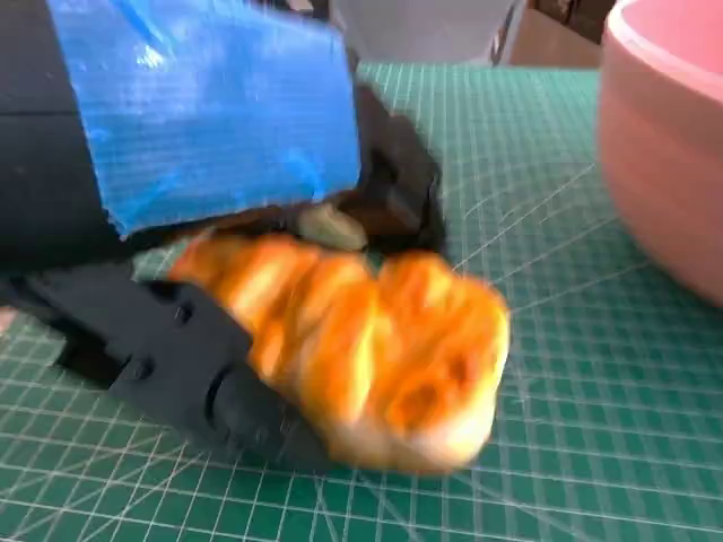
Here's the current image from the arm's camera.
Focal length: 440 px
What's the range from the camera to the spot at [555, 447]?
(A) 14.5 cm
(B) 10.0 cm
(A) 14.5 cm
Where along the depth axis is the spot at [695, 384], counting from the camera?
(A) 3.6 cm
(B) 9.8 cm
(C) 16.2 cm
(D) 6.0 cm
(C) 16.2 cm
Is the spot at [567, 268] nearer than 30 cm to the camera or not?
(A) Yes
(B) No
(A) Yes
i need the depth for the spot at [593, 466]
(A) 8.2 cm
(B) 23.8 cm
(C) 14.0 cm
(C) 14.0 cm
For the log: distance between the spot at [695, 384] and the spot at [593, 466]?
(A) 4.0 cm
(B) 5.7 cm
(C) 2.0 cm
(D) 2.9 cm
(B) 5.7 cm
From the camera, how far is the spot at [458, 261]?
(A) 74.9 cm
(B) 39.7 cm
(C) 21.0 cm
(C) 21.0 cm
